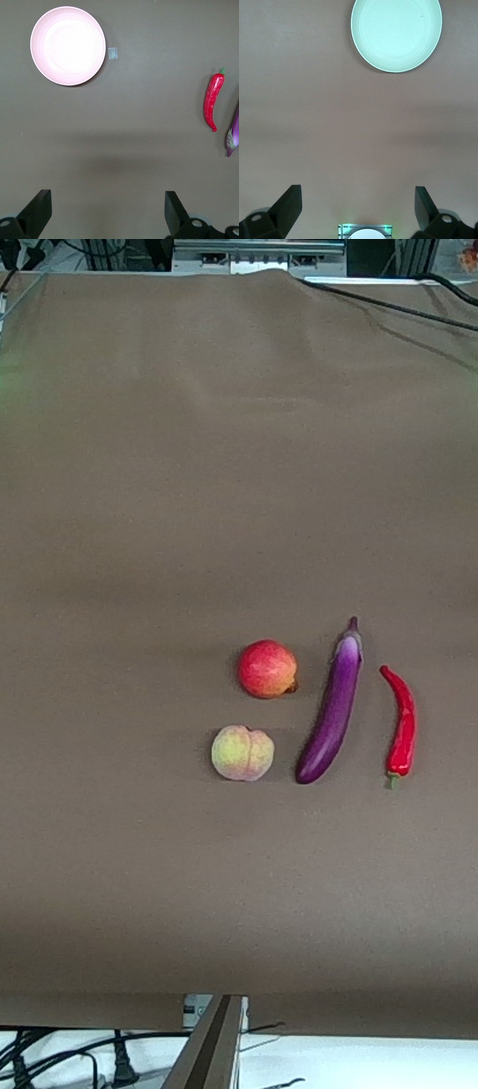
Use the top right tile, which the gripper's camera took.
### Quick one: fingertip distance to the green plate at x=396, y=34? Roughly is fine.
449 millimetres

